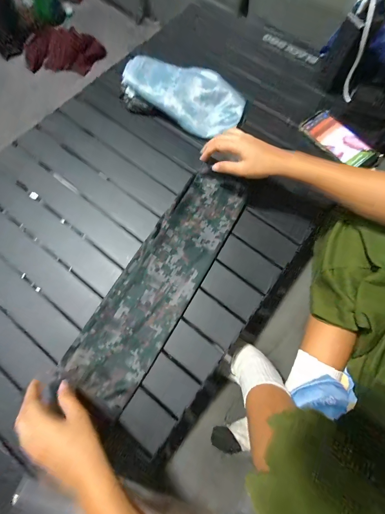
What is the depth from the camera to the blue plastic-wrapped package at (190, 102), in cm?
54.2
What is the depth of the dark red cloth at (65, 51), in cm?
126.8
